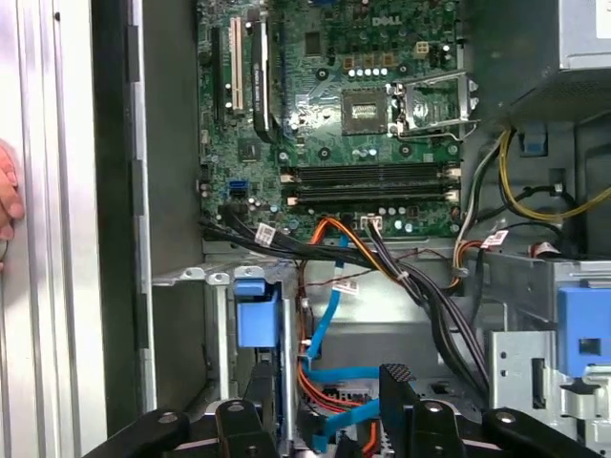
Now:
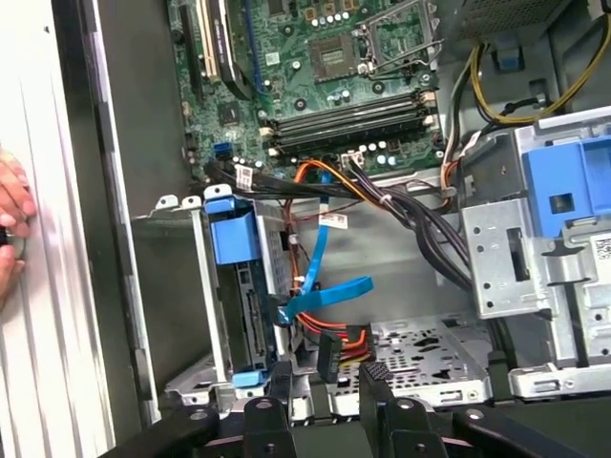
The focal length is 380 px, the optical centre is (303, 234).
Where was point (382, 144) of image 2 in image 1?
[401, 210]
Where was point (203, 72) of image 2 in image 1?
[229, 103]
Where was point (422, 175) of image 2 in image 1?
[434, 242]
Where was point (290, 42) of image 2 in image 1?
[323, 87]
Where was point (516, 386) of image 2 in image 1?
out of view
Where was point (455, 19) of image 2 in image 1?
[499, 110]
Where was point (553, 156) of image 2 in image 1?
[590, 301]
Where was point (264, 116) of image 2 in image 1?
[286, 160]
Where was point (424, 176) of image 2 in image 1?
[436, 245]
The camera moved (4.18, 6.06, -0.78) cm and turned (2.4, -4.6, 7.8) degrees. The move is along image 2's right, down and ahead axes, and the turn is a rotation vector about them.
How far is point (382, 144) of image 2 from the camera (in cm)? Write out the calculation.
Match in image 1: (401, 210)
Lens distortion: small
With the camera's turn undone = (401, 210) rotated by (-2.4, 4.6, -7.8) degrees = (431, 210)
Shift in y = 210 - 144 = 66 px
Pixels from centre = 210 - 234 = -24 px
Depth = (focal length * move down - pixels from centre * move ahead) / shift = (380 * 6.06 - (-24) * (-0.78)) / 66 = (2302.8 - 18.72) / 66 = 2284.08 / 66 = 34.6 cm
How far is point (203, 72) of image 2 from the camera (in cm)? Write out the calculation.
Match in image 1: (229, 103)
Lens distortion: small
With the camera's turn undone = (229, 103) rotated by (-2.4, 4.6, -7.8) degrees = (245, 131)
Shift in y = 131 - 72 = 59 px
Pixels from centre = 131 - 234 = -103 px
Depth = (focal length * move down - pixels from centre * move ahead) / shift = (380 * 6.06 - (-103) * (-0.78)) / 59 = (2302.8 - 80.34) / 59 = 2222.46 / 59 = 37.7 cm
